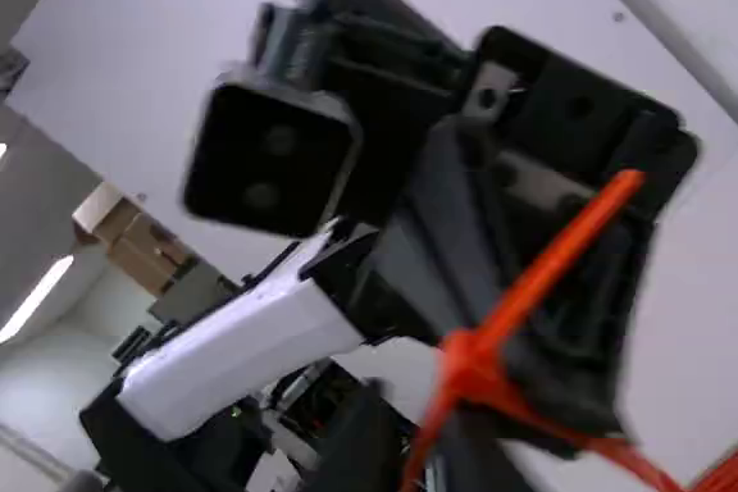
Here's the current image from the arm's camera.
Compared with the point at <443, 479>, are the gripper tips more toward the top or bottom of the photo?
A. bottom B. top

B

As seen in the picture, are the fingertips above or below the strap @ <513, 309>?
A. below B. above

A

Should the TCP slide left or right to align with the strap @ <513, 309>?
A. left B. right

B

